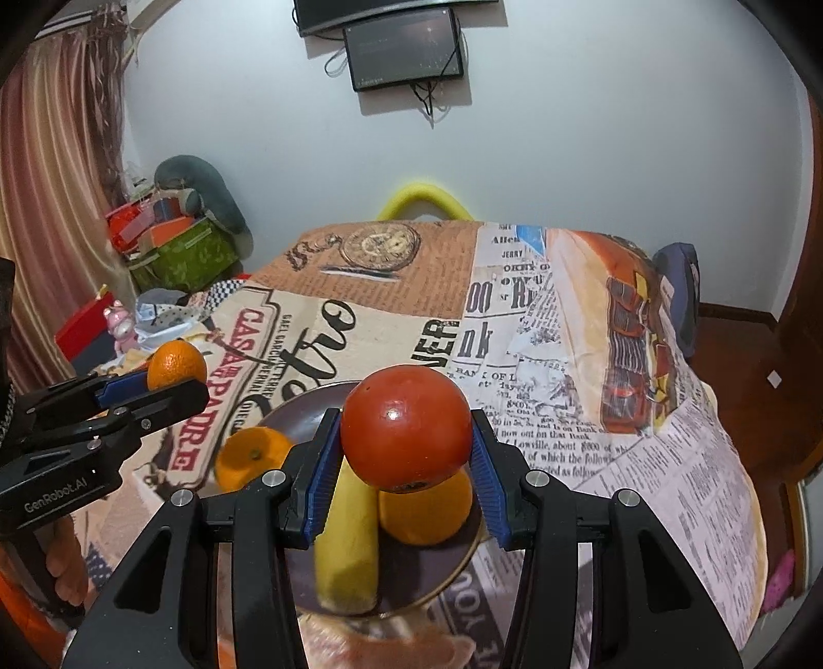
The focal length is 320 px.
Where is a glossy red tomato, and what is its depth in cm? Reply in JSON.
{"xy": [407, 421], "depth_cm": 9.6}
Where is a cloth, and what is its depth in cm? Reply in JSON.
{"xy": [521, 314], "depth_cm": 34.9}
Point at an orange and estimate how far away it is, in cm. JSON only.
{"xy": [252, 451], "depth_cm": 18.5}
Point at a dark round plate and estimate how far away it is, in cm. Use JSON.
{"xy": [415, 575], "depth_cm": 15.9}
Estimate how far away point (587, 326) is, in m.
0.296
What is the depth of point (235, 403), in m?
0.292
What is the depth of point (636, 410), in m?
0.225
